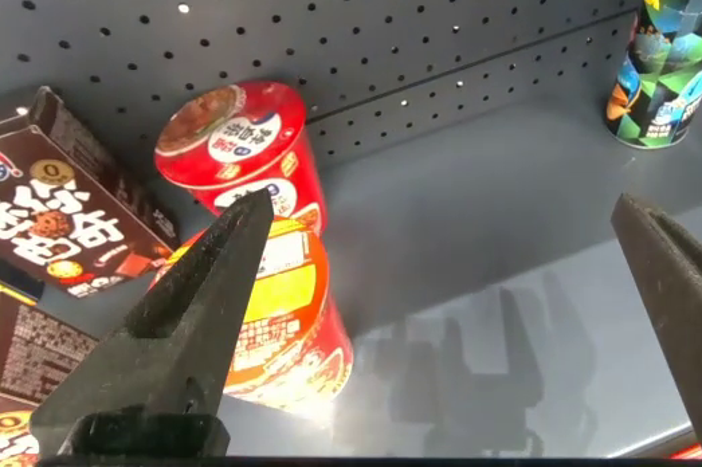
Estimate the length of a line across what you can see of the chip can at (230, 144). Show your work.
Real span ≈ 10.0 cm
Edges: (163, 131), (313, 161)
Apparent span = √((313 − 163)² + (161 − 131)²) = 153 px
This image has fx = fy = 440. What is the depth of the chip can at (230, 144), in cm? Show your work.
Distance from the camera = focal length × real span ÷ apparent span = 440 × 10.0 ÷ 153 = 28.8 cm
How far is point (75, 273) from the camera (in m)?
0.32
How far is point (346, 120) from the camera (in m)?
0.37
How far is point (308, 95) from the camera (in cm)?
34.0
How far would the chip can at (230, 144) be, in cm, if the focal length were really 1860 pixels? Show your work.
Distance from the camera = focal length × real span ÷ apparent span = 1860 × 10.0 ÷ 153 = 121.6 cm
